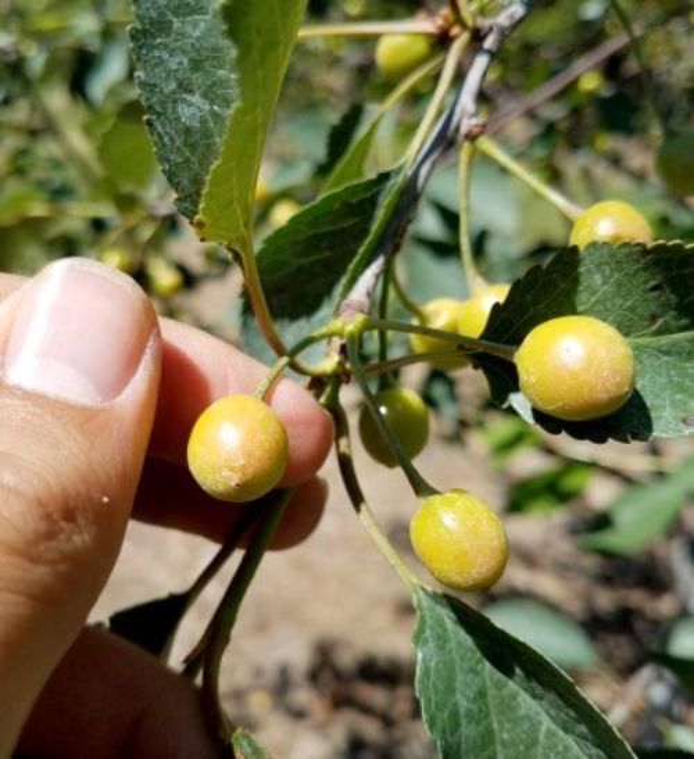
What distance is there between the cluster of cherries at (450, 518) and point (38, 289)?
approximately 6.8 cm
Depth check: which is nearer the camera, the cluster of cherries at (450, 518) or point (407, 45)?
the cluster of cherries at (450, 518)
What is the distance between point (560, 282) and the green unripe cherry at (576, 368), measured point to point?
approximately 1.8 cm
What distance is there between point (118, 501) and point (407, 45)?
approximately 10.9 cm
distance from camera to the green unripe cherry at (576, 368)?
approximately 17.8 cm
What distance separates point (38, 289) from the camera?
approximately 20.8 cm
